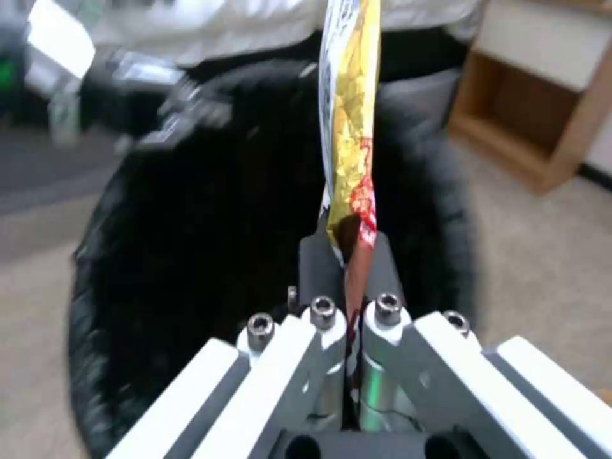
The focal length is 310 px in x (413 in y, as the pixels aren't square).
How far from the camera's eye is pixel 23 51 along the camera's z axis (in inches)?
7.02

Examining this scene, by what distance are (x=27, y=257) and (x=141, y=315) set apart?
1.979 ft

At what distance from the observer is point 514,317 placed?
27.59 inches

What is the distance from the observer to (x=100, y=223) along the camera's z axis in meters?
0.210

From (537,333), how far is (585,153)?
2.697 feet

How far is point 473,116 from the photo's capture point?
1328 mm

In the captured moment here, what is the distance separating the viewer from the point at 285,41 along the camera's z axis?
762mm

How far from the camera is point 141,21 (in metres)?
0.573

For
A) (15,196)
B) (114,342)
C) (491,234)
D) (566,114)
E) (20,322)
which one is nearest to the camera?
(114,342)

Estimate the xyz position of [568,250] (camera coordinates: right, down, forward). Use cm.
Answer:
(75.6, 4.3, 89.2)

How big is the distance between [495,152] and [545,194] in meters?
0.197

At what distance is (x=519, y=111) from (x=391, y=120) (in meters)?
1.389

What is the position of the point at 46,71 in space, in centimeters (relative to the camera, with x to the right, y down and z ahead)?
(-15.6, -7.2, 18.5)

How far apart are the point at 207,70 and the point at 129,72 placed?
0.563 m

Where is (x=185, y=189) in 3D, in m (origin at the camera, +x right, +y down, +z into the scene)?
(-0.101, -0.026, 0.259)

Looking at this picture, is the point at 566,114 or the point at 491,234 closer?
the point at 491,234

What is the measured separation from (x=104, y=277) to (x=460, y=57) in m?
1.373

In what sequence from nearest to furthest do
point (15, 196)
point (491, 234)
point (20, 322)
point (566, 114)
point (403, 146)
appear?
point (403, 146), point (20, 322), point (15, 196), point (491, 234), point (566, 114)

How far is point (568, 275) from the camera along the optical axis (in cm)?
82.1

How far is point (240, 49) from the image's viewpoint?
2.368 feet

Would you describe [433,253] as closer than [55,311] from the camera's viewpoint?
Yes

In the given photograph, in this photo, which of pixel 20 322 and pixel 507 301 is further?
pixel 507 301

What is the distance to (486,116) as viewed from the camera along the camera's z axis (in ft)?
4.383
